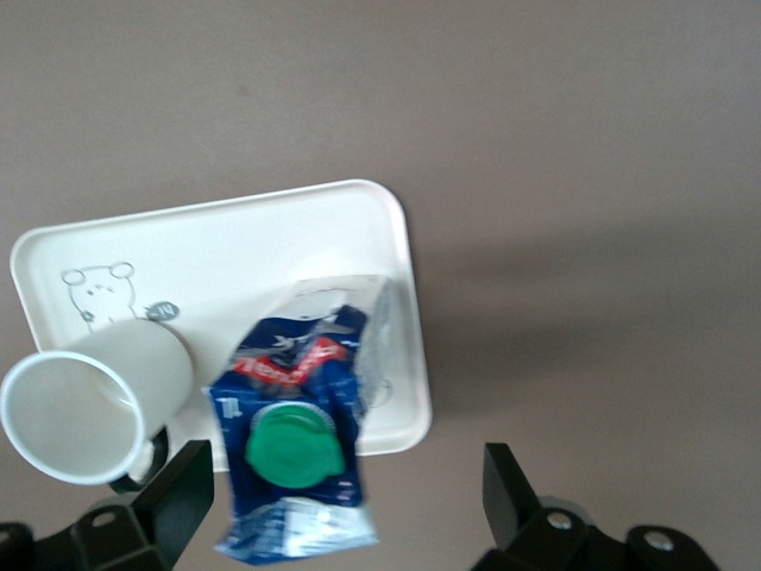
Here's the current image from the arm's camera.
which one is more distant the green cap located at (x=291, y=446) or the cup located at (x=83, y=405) The cup, by depth.
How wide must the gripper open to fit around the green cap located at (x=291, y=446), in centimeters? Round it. I'd estimate 4cm.
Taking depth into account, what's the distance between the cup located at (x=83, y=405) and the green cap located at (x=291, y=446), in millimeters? approx 273mm
